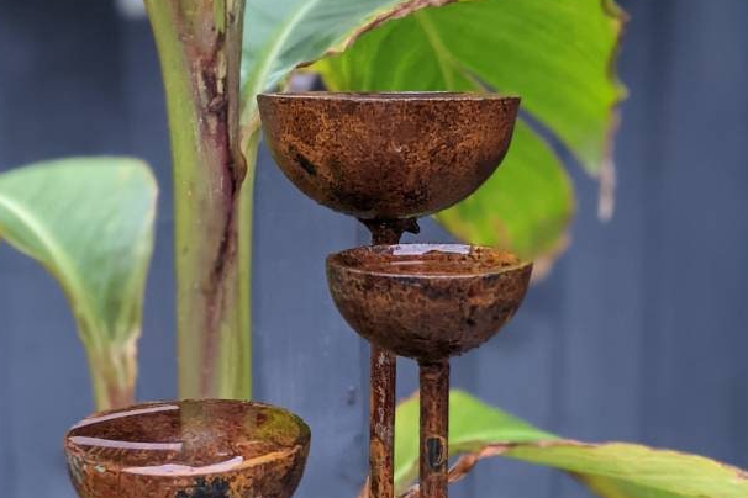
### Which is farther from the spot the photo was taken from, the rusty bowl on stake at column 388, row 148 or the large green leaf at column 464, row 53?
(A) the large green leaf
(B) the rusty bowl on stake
A

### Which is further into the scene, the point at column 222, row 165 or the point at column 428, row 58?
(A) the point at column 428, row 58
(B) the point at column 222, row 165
A

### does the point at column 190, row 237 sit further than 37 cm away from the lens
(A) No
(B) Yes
B

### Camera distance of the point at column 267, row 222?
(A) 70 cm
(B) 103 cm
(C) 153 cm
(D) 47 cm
A

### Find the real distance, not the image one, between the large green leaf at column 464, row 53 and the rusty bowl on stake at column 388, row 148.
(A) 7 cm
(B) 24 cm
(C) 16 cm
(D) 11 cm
B

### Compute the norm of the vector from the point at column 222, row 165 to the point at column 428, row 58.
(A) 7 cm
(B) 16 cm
B

